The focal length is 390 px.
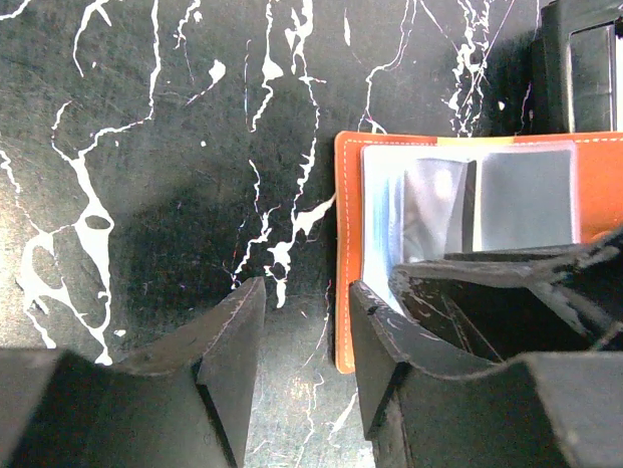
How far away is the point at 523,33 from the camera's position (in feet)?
0.706

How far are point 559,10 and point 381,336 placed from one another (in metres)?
0.183

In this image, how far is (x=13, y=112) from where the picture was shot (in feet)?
0.366

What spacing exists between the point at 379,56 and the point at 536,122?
0.111 meters

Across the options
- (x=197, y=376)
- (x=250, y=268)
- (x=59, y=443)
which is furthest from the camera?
(x=250, y=268)

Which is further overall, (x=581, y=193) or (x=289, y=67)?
(x=581, y=193)

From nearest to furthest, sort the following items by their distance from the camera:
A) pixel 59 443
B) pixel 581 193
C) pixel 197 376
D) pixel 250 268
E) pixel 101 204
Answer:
pixel 59 443, pixel 197 376, pixel 101 204, pixel 250 268, pixel 581 193

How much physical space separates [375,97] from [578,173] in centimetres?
9.5

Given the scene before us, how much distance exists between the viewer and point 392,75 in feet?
0.574

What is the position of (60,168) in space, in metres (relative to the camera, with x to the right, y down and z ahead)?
(-0.077, -0.020, 0.118)

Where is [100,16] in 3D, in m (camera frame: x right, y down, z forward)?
(-0.065, -0.067, 0.120)

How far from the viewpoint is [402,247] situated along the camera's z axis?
0.170 m

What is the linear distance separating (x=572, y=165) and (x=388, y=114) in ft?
0.274

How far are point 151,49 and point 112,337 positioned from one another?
3.79 inches

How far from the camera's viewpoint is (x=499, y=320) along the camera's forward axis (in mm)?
109

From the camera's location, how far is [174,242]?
0.448 feet

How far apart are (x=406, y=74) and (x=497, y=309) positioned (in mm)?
118

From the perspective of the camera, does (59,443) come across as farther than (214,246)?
No

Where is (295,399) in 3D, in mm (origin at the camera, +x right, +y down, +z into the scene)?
(-7, 71, 166)

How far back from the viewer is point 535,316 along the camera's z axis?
0.315 ft

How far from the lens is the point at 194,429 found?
0.063 meters

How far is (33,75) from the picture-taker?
11.3 cm

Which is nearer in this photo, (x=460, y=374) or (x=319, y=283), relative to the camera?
(x=460, y=374)
